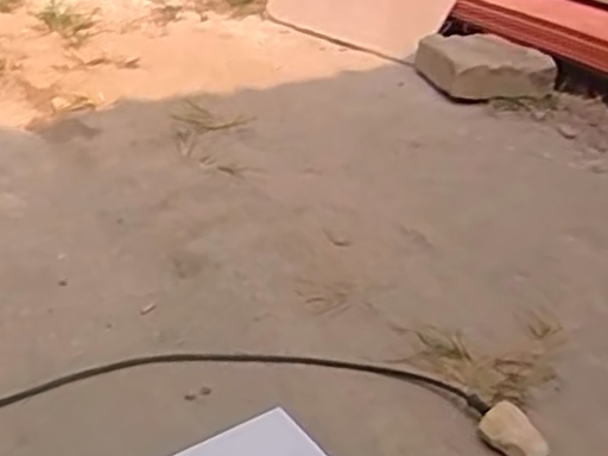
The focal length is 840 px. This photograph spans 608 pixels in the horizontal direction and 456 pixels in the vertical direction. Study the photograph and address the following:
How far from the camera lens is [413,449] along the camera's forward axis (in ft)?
2.76

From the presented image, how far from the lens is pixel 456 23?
5.891 feet

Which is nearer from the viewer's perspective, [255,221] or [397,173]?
[255,221]

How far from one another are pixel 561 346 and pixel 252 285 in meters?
0.38

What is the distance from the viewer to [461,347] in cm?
96.6

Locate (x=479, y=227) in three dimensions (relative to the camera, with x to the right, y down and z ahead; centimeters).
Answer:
(24.8, -0.1, 121.6)

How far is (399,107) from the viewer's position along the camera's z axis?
1635 mm

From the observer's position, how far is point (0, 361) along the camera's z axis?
906 millimetres

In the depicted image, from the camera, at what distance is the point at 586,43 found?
4.872 ft

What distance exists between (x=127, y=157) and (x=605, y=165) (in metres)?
0.79

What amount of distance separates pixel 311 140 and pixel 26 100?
493 millimetres

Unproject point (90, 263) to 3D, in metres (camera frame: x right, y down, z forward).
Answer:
(-0.278, 0.046, 1.090)

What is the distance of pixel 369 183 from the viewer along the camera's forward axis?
1.35m

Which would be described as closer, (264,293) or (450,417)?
(450,417)

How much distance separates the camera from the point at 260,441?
29.79 inches

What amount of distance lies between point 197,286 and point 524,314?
0.41 metres

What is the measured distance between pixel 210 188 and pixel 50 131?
0.32 metres

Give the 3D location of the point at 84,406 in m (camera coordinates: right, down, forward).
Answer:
(-0.227, 0.185, 0.868)

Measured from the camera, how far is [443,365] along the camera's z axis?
95.2 cm

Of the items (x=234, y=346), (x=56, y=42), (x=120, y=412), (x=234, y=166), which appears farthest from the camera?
(x=56, y=42)

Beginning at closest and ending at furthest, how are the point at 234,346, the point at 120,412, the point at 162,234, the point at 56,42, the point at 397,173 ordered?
the point at 120,412 < the point at 234,346 < the point at 162,234 < the point at 397,173 < the point at 56,42

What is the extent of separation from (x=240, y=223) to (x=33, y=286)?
0.936 feet

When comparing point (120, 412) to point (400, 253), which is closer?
point (120, 412)
